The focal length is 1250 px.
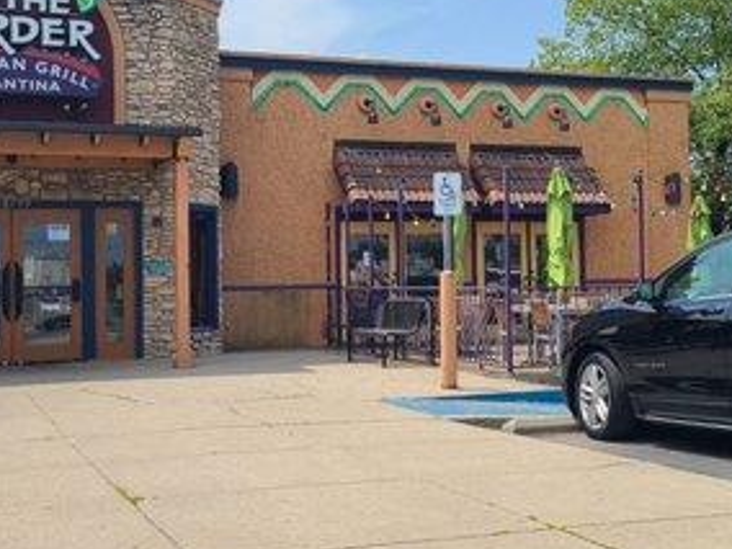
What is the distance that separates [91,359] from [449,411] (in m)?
7.71

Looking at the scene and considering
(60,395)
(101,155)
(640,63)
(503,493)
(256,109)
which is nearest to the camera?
(503,493)

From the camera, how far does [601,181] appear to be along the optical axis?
2245cm

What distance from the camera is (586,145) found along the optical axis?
73.5ft

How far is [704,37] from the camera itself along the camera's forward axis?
41611mm

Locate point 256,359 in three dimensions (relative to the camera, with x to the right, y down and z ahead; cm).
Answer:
(-154, 120, 1770)

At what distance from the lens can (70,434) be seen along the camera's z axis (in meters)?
9.98

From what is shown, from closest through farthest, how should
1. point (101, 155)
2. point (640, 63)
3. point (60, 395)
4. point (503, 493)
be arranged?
1. point (503, 493)
2. point (60, 395)
3. point (101, 155)
4. point (640, 63)

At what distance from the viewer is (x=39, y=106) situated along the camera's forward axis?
57.0 feet

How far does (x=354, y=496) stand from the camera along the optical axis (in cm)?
724

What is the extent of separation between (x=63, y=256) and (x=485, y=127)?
25.5ft

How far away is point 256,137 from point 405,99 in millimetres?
2743

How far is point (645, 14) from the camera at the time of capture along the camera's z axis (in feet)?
138

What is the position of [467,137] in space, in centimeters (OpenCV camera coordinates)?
(176, -236, 2151)

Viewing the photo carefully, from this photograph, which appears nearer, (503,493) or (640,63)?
(503,493)

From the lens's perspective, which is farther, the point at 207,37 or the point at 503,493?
the point at 207,37

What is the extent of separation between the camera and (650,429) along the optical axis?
34.8 feet

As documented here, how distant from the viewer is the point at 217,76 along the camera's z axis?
19.3 metres

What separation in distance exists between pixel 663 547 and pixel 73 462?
432 centimetres

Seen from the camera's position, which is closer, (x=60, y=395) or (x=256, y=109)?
(x=60, y=395)

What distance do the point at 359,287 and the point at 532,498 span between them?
38.5ft

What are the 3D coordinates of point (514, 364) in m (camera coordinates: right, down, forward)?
(1.85, 1.12, 15.59)

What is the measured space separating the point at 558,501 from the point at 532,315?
8.80 m
